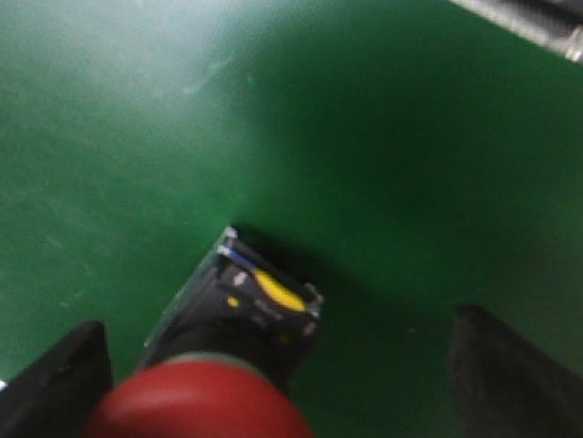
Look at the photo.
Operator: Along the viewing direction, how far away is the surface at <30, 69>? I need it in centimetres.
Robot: 15.0 centimetres.
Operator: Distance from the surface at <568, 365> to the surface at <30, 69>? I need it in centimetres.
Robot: 16.2 centimetres.
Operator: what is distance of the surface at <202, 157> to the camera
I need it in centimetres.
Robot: 15.6 centimetres.
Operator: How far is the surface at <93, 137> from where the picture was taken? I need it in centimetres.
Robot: 15.4 centimetres.
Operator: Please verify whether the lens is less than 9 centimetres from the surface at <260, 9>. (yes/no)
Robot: No.
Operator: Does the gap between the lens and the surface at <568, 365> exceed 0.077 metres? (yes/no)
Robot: Yes.
